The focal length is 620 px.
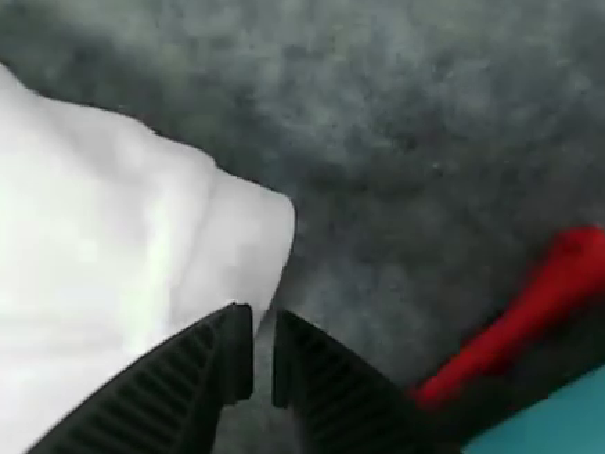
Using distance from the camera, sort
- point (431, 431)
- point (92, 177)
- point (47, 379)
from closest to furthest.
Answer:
1. point (431, 431)
2. point (92, 177)
3. point (47, 379)

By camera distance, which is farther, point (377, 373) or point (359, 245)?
point (359, 245)

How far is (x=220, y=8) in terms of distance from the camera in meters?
0.13

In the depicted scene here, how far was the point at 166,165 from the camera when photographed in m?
0.12

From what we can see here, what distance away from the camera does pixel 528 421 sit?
0.411 ft

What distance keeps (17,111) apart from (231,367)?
0.205ft

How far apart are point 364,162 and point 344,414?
0.199ft

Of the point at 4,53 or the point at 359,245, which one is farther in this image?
the point at 359,245

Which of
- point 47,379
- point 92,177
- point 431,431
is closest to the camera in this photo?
point 431,431

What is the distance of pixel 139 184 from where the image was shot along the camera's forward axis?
12.1 cm

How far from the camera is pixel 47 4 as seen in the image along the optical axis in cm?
12.4

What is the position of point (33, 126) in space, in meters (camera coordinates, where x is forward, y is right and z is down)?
(0.114, -0.049, -0.018)

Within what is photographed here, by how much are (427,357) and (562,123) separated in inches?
2.58

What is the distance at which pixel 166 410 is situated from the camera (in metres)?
0.10

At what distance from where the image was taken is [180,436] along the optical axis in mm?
94

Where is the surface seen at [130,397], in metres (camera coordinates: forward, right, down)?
(0.101, -0.028, 0.028)

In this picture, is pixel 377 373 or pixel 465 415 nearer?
pixel 377 373

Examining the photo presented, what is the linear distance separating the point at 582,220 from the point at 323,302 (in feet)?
0.21

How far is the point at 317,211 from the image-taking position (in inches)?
5.68

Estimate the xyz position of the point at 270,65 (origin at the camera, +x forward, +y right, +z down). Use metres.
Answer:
(0.131, -0.007, -0.034)

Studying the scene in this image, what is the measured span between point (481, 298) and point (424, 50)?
6.2cm

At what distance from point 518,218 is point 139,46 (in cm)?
9.3

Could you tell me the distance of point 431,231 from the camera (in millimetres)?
148
